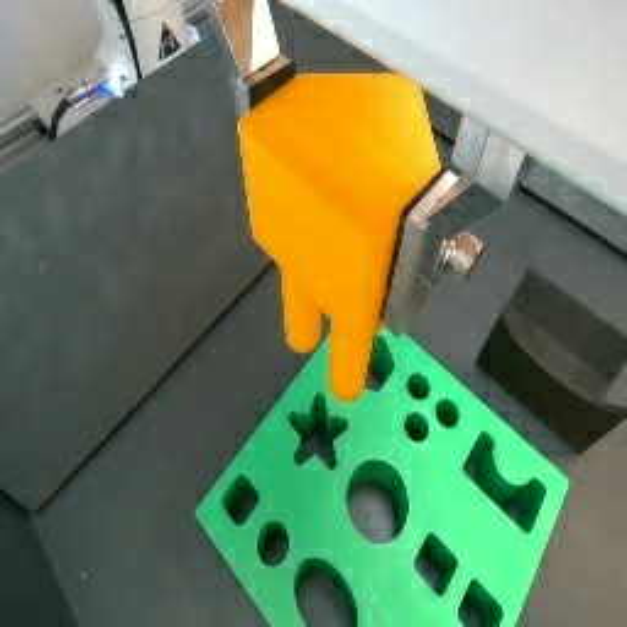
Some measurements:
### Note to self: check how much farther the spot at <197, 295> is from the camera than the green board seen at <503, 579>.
190 mm

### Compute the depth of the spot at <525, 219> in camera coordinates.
525 mm

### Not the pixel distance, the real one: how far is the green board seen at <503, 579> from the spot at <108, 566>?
346 mm

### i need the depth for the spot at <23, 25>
798 mm

